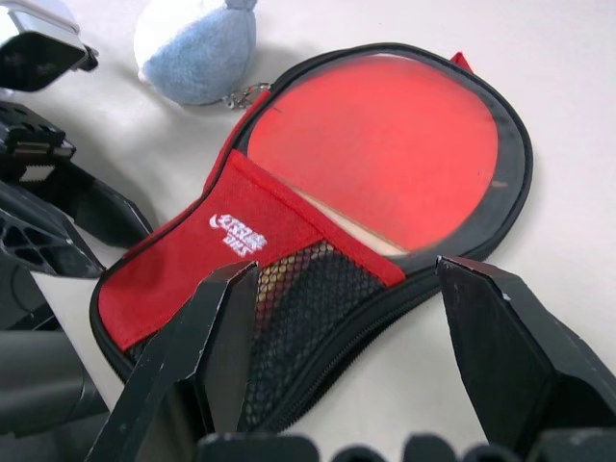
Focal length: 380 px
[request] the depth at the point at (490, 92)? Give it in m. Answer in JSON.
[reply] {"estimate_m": 0.25}
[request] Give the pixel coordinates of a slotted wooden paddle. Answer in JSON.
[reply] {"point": null}
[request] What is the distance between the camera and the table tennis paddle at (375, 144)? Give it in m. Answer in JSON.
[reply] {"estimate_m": 0.24}
